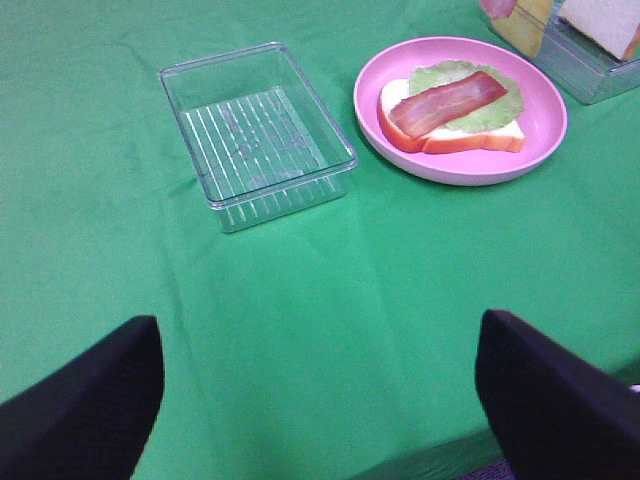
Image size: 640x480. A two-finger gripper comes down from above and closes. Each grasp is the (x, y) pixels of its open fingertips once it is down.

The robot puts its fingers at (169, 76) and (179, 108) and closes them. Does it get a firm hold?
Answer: No

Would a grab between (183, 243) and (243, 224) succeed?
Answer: No

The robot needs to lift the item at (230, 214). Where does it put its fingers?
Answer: [[290, 117], [320, 94]]

